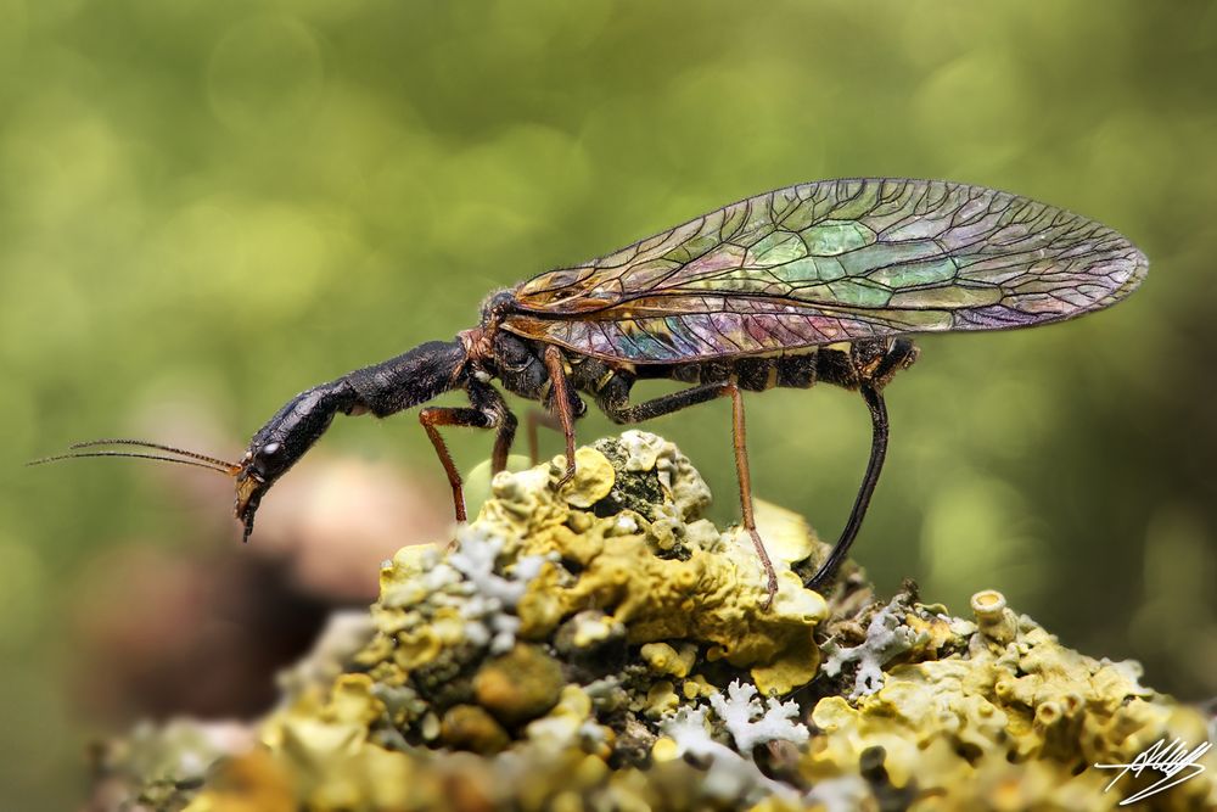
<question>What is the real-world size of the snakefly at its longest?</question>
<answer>1.8 centimetres</answer>
